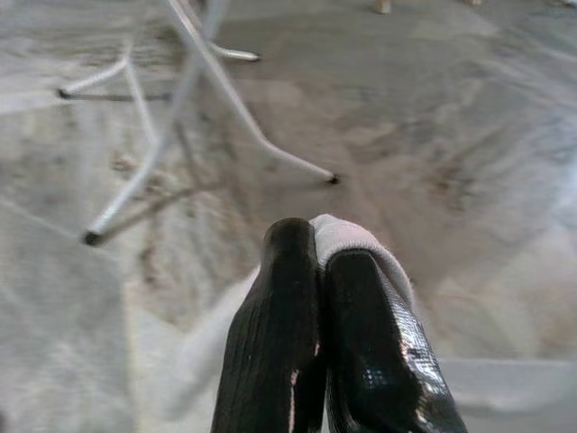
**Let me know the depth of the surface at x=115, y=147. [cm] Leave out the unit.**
93.6

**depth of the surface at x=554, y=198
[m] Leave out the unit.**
1.045

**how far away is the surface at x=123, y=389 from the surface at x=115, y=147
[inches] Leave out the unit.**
23.1

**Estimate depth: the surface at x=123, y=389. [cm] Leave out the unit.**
64.0

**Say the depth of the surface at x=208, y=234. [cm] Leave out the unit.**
83.8

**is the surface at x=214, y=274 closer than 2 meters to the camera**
yes

